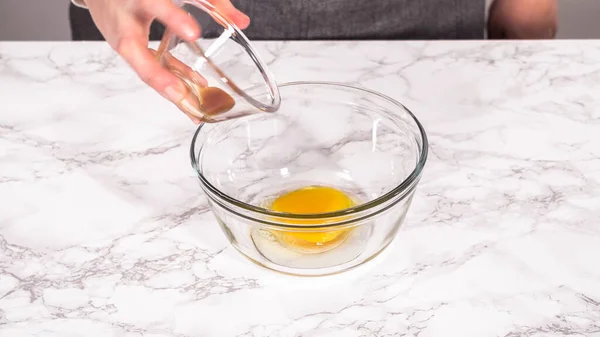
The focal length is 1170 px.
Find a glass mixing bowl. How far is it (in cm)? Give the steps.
Location: (310, 160)
Edge pixels: (208, 196), (426, 152)
Span in pixels = √((426 − 208)² + (196 − 152)²) = 222 px
Real span ≈ 13.7 cm
Depth = focal length × real span ÷ span in pixels = 1170 × 13.7 ÷ 222 = 72.2 cm
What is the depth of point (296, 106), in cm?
73.4
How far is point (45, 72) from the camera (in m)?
0.851
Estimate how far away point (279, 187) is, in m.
0.728
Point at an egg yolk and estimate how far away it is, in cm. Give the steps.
Location: (312, 207)
Edge pixels: (276, 233), (353, 202)
Span in pixels = √((353 − 276)² + (233 − 202)²) = 83 px
Real span ≈ 4.9 cm
Depth = focal length × real span ÷ span in pixels = 1170 × 4.9 ÷ 83 = 69.1 cm
